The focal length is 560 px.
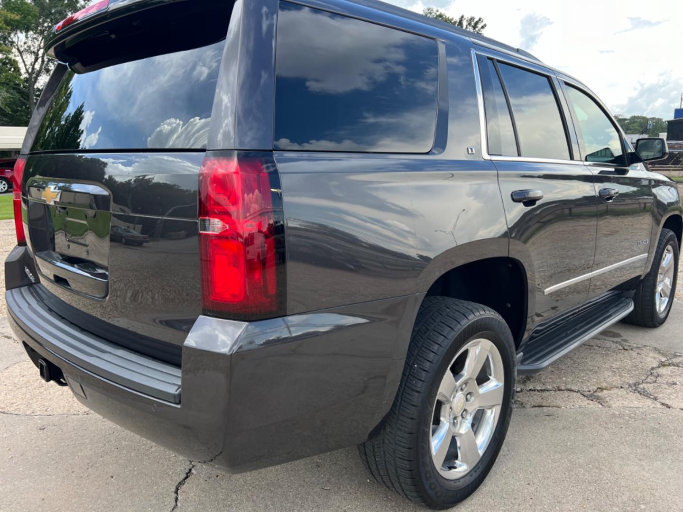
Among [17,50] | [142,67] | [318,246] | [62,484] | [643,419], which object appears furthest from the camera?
[17,50]

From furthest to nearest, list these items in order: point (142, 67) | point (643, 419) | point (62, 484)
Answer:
point (643, 419)
point (62, 484)
point (142, 67)

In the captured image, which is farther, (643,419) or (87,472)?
(643,419)

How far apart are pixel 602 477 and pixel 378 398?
1.28 meters

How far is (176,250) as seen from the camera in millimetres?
1722

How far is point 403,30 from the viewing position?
7.20ft

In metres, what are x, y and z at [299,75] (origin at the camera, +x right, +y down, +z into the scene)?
(-0.13, -0.57, 1.75)

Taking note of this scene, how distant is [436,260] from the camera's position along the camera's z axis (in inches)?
80.3

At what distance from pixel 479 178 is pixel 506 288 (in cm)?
66

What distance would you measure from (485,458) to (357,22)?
187 centimetres

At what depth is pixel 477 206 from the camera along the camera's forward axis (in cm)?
227

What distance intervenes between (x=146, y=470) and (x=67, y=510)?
0.37 m

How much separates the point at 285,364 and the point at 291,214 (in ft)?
1.45

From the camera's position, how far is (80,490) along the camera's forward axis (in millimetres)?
2383

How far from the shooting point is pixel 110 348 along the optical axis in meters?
1.99

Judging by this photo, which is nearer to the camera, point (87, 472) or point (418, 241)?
point (418, 241)

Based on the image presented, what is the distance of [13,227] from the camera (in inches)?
410

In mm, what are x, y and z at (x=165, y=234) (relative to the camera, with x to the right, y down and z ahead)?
(-550, -66, 1743)

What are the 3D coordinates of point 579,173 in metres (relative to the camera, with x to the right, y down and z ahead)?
(1.31, -0.46, 3.07)

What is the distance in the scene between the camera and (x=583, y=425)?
2963 mm

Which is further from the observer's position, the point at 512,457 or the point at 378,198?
the point at 512,457

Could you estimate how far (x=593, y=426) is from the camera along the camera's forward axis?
2.96 meters

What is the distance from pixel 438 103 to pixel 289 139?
85 cm
